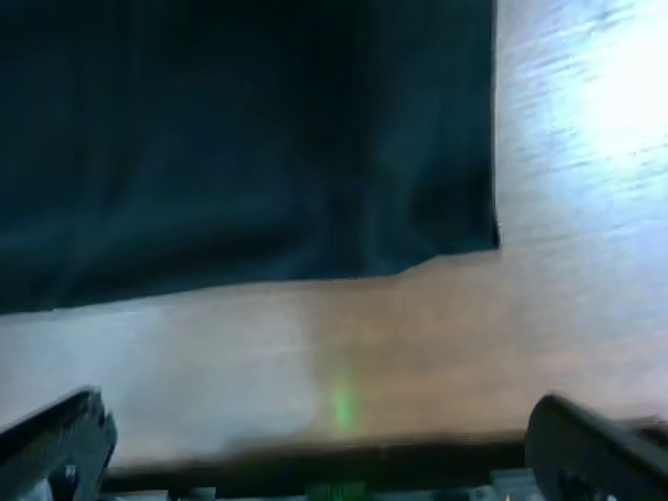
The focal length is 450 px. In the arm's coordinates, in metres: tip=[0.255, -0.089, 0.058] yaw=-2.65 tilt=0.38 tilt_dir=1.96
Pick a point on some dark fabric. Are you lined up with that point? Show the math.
Dark fabric: at (144, 146)
Spot straight below the gripper: (330, 201)
Gap right in the image ≈ -0.054 m
Gap up in the image ≈ 0.019 m
Image right, in the arm's axes = (cos(yaw), sin(yaw)) = (cos(-2.65), sin(-2.65)) = (-0.882, -0.472)
Image up, in the arm's axes = (-sin(yaw), cos(yaw)) = (0.472, -0.882)
Move = gap right × image right + gap up × image up = -0.054 × (-0.882, -0.472) + 0.019 × (0.472, -0.882) = (0.057, 0.009) m
Target = tip + move = (0.255, -0.089) + (0.057, 0.009) = (0.312, -0.080) m
Distance to move = √(0.057² + 0.009²) = 0.058 m
Lined up (within 0.02 m)? 0.058 ≥ 0.02, so no
